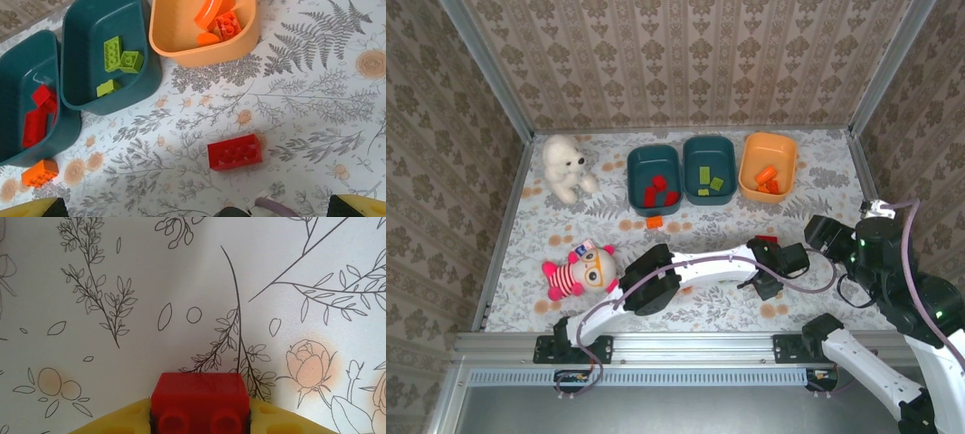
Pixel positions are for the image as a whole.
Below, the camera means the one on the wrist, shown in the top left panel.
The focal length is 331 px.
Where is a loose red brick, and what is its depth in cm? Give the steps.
Location: (234, 151)
Endpoints: (209, 159), (261, 147)
Size in pixels = sqrt((261 - 209)^2 + (159 - 147)^2) = 53 px
Real size: about 6.7 cm
Distance = focal length * real size / size in pixels = 331 * 6.7 / 53 = 41.8 cm
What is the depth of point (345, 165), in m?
0.37
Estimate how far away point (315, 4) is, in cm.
47.7
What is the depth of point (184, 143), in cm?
47.0
